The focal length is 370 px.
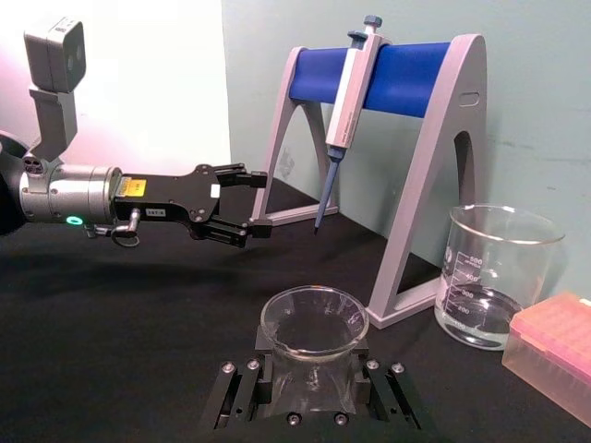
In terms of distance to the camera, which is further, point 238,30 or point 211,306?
point 238,30

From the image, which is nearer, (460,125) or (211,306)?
(460,125)

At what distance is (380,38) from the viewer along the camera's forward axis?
37.5 cm

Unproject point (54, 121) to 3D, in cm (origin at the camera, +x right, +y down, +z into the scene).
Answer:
(-18.4, -7.7, 27.6)

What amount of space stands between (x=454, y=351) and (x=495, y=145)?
220mm

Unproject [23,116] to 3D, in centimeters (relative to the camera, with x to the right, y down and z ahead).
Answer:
(-63.7, -24.8, 85.0)

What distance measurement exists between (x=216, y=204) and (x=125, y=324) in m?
0.155

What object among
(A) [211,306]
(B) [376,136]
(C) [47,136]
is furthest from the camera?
(B) [376,136]

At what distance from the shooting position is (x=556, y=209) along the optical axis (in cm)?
34.8

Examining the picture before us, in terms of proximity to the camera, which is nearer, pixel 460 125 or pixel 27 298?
pixel 460 125

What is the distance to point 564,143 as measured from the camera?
33.2 centimetres

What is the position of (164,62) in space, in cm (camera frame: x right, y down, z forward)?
(-32.9, -40.9, 92.6)

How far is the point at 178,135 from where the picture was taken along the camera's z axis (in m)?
1.009

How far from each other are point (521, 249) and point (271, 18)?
0.666 metres

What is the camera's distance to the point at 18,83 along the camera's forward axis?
0.824 metres

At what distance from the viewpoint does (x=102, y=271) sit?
1.499ft

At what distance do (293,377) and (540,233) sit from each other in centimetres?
30.1

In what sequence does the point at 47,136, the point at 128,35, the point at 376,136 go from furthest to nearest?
the point at 128,35
the point at 376,136
the point at 47,136

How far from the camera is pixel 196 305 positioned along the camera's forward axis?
395 millimetres

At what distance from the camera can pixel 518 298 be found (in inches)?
12.44

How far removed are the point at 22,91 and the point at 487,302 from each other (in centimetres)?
101.8

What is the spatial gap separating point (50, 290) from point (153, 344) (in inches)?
6.94

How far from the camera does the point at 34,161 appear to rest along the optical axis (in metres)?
0.304
